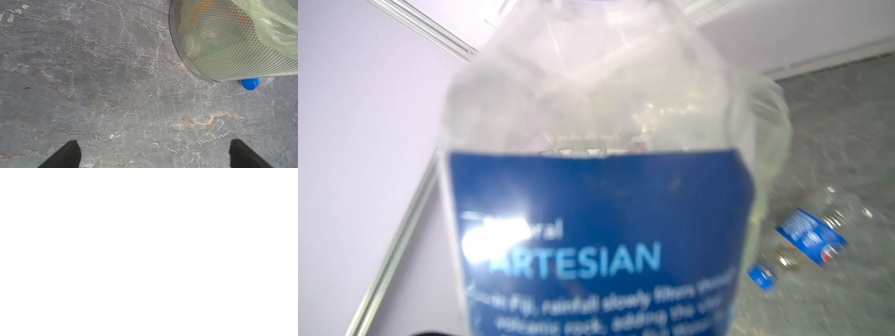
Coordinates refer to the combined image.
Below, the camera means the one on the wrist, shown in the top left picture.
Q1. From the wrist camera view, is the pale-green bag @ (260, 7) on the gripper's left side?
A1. no

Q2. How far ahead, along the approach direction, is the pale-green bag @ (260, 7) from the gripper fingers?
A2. 9 cm

